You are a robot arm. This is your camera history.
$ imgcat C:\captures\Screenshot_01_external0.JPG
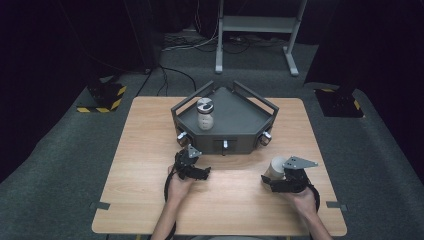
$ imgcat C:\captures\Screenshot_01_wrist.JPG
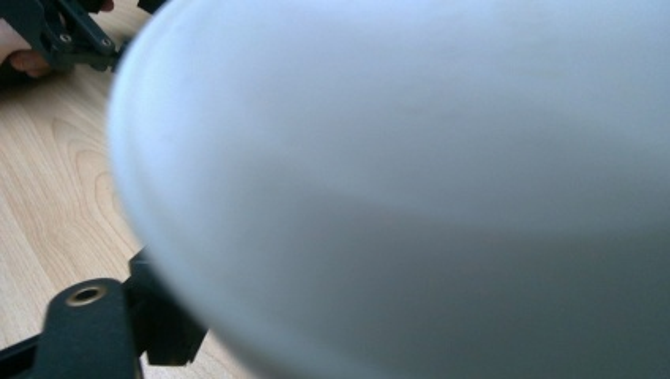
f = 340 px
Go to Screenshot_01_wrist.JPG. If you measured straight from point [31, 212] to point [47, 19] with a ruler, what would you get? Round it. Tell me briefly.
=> ~10 cm
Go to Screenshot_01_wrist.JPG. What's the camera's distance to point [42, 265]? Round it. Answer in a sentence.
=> It's about 16 cm away.
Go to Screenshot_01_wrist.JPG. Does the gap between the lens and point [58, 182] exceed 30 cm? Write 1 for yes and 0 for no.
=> 0
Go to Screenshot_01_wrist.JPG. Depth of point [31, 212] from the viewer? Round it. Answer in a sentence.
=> It's about 18 cm away.
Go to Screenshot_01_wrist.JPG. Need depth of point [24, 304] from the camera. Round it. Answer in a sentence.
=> Its depth is about 15 cm.
